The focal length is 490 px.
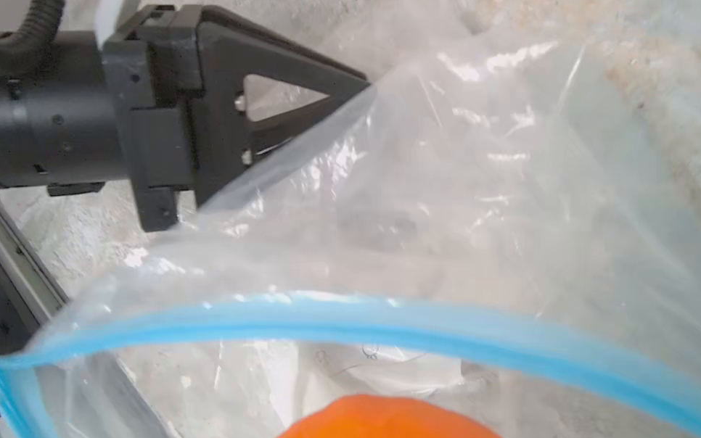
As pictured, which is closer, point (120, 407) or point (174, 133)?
point (174, 133)

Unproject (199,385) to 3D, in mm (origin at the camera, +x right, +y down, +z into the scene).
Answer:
(-83, 87, 279)

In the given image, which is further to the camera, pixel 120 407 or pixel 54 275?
pixel 54 275

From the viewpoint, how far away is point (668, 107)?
0.20 m

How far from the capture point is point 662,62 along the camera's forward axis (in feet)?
0.68

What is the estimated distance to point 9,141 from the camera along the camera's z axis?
0.20 metres

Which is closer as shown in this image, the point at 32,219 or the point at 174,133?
the point at 174,133

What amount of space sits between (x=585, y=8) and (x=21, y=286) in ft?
1.41

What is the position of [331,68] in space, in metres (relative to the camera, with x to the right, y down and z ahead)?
(-0.008, -0.065, 0.231)

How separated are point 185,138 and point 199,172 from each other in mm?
19

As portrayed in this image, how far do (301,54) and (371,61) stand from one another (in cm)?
8.6

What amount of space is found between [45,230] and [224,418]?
0.25m

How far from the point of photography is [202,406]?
0.897ft

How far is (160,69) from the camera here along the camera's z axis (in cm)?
19.5

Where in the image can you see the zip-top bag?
[464, 189]

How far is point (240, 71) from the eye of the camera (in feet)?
0.68

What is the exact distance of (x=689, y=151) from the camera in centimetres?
19.1

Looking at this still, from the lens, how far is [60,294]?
0.37m
